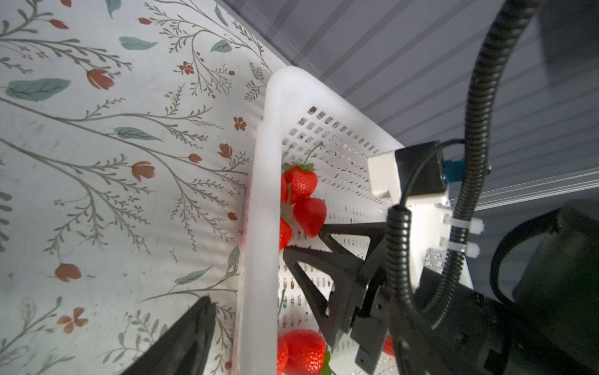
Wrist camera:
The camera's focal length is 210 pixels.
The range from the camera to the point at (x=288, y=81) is 0.158 m.
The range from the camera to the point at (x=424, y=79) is 0.373 m.
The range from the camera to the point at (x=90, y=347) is 0.125 m.
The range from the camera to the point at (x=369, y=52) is 0.345 m.
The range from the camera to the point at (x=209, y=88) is 0.226 m.
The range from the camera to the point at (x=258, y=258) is 0.101 m.
